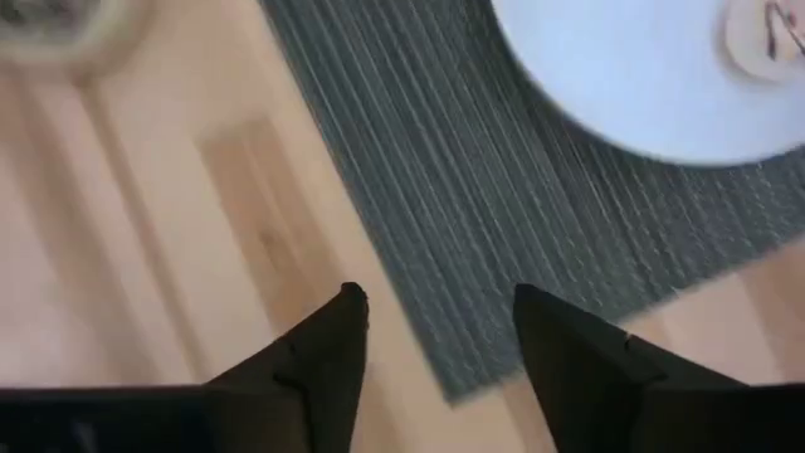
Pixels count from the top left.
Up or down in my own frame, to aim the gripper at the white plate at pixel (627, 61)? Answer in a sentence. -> In the gripper's own frame, the vertical direction toward the white plate at pixel (627, 61) is up.
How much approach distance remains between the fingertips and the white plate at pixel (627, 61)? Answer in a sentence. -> The forward distance from the fingertips along the approach axis to the white plate at pixel (627, 61) is 118 mm.
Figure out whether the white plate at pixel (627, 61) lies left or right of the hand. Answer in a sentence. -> To grasp the white plate at pixel (627, 61), the jaws have to slide right.
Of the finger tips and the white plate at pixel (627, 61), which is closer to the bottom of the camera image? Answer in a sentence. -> The finger tips are closer to the bottom edge than the white plate at pixel (627, 61).
